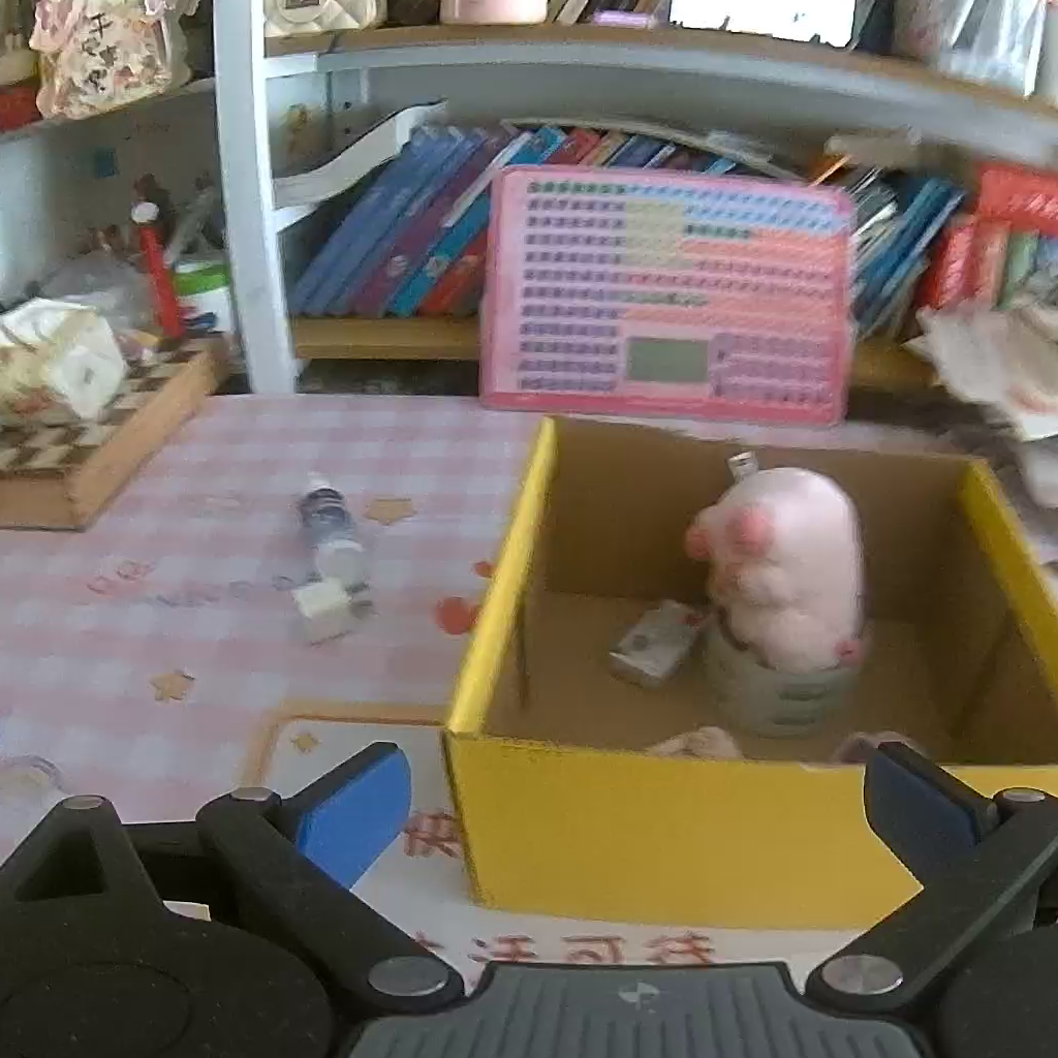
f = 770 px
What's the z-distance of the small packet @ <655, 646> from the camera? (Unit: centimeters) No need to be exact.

The depth is 42 centimeters.

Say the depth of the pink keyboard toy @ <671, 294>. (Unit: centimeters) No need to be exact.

Its depth is about 65 centimeters.

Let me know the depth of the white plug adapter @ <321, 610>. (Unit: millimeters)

413 millimeters from the camera.

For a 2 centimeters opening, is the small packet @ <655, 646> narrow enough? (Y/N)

N

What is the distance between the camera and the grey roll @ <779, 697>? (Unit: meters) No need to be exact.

I'd estimate 0.38 meters.

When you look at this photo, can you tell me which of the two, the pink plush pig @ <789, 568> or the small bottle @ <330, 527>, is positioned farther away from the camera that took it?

The more distant is the small bottle.

